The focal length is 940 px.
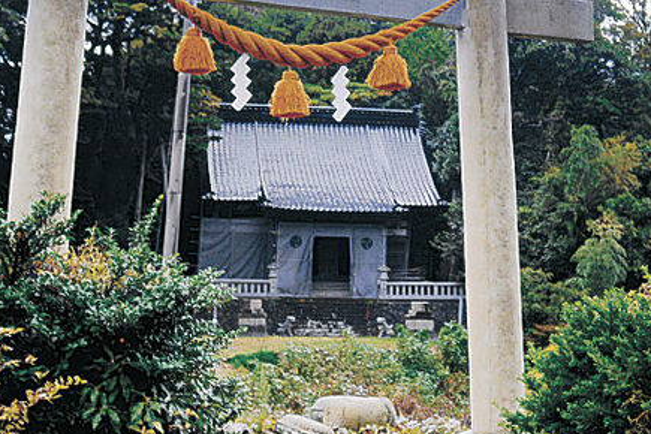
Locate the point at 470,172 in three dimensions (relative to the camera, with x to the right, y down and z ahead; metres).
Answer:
(0.92, -0.28, 5.89)

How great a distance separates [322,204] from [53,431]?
18.8 m

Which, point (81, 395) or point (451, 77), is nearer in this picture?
point (81, 395)

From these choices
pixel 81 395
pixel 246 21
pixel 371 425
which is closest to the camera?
pixel 81 395

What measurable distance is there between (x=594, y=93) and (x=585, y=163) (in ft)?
15.6

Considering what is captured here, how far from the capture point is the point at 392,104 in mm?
26973

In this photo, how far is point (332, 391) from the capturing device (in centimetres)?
977

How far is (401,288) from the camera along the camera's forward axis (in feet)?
69.1

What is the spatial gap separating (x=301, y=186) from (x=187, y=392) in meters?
19.2

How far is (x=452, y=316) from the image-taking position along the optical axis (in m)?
20.7

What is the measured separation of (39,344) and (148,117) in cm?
1870

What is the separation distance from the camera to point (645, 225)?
15248 mm

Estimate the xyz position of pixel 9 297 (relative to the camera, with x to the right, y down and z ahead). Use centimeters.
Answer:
(-115, 29, 358)

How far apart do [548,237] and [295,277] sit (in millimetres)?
8018

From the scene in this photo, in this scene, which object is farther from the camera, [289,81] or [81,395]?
[289,81]

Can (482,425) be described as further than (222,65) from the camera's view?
No

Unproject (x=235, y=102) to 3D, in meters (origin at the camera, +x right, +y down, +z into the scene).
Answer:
(-0.53, -0.68, 5.64)

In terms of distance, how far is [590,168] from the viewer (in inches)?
611

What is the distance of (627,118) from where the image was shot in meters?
19.0

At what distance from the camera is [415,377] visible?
420 inches

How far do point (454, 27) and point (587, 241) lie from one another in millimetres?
9246

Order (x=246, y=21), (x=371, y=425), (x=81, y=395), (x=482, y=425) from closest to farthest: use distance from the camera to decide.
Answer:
1. (x=81, y=395)
2. (x=482, y=425)
3. (x=371, y=425)
4. (x=246, y=21)

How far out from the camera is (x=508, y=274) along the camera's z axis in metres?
5.71
